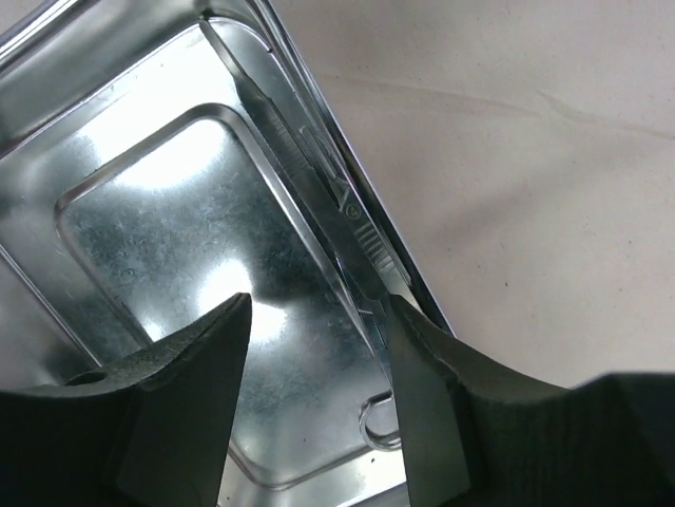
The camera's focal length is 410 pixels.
Only counting the approach direction, the shiny rectangular steel tray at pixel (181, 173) is forward of the fingertip plane by 5 cm.
Centering the tool tip on the shiny rectangular steel tray calls for a sideways translation of 6 cm left.
